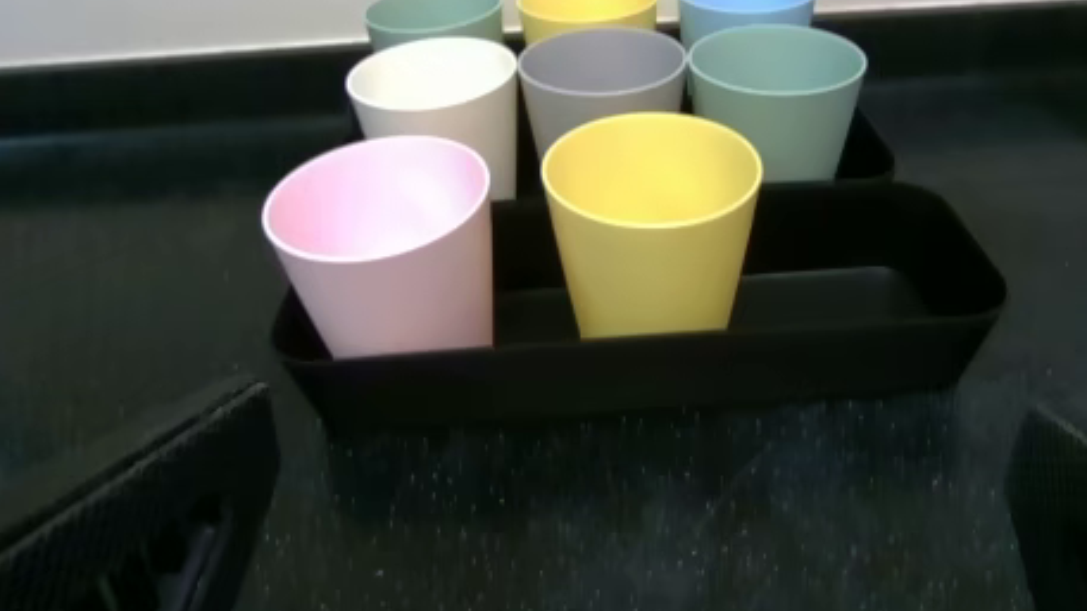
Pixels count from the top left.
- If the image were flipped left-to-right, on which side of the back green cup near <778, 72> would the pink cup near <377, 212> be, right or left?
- Right
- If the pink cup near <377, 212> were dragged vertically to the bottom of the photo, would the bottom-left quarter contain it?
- Yes
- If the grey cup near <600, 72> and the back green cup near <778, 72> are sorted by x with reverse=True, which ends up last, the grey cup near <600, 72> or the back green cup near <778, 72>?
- The grey cup
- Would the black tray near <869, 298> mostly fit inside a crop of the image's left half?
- No
